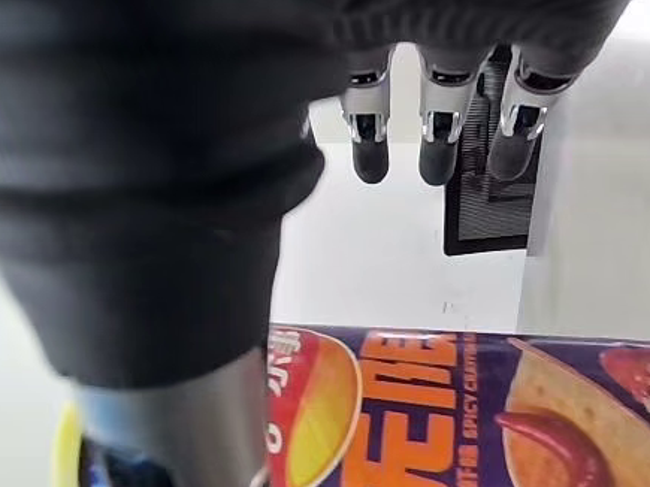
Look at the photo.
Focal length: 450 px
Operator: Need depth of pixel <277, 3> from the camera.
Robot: 5.0 cm
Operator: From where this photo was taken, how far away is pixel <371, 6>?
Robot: 6.3 cm
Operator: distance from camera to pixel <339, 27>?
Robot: 6.4 cm
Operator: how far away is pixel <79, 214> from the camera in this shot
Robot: 5.0 cm
